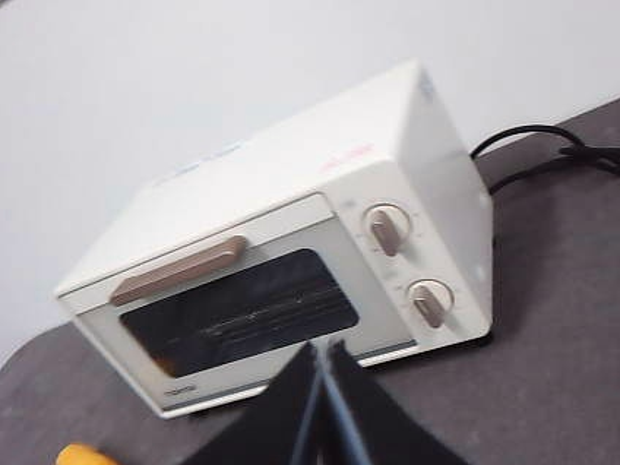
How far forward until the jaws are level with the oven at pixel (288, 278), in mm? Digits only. 387
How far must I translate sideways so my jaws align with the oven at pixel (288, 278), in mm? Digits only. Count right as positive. -32
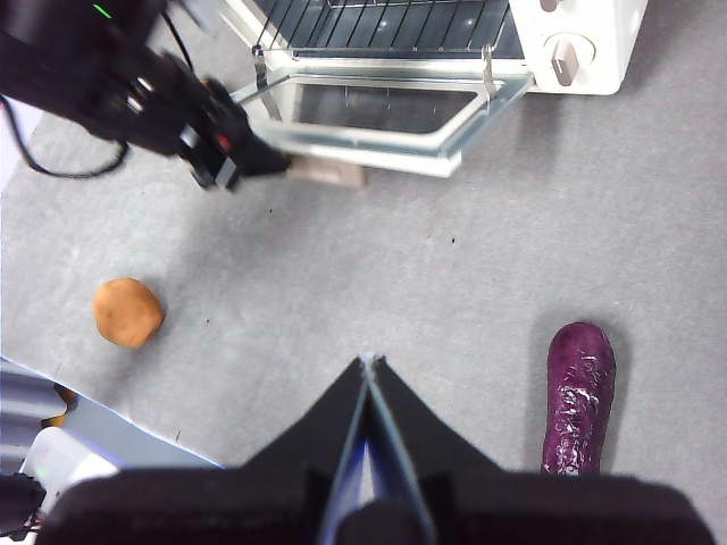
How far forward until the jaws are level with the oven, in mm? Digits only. 286
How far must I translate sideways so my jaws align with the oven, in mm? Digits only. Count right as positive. +140
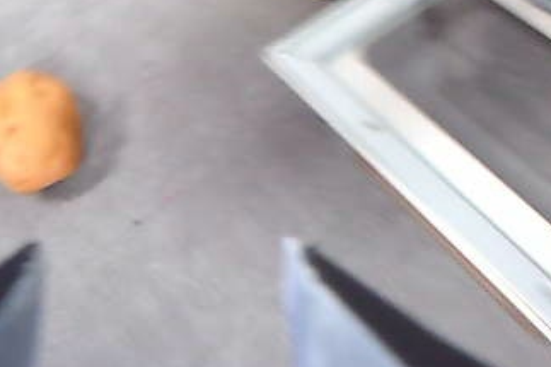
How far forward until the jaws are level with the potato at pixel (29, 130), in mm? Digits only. 329
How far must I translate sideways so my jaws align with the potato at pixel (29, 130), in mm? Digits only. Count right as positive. -91
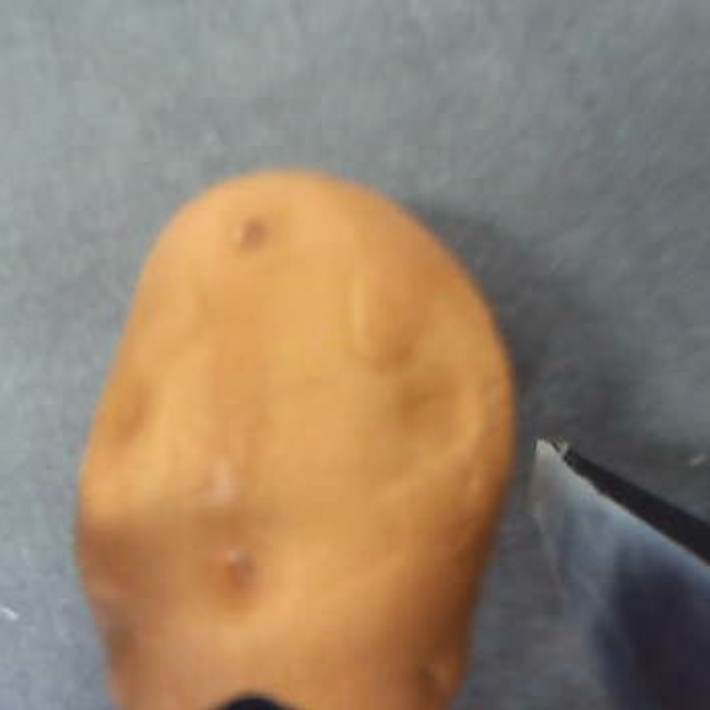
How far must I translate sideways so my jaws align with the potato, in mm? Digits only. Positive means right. +7
